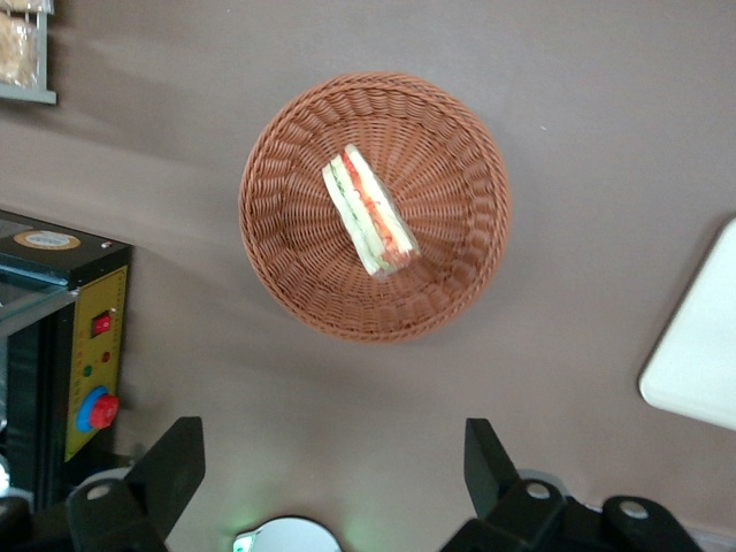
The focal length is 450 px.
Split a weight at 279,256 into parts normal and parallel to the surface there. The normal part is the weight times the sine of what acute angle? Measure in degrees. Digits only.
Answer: 31
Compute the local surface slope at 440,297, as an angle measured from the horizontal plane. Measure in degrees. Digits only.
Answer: 57
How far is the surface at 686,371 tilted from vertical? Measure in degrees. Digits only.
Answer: 89
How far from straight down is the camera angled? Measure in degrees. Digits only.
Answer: 17
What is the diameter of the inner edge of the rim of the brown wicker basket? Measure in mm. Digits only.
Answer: 274
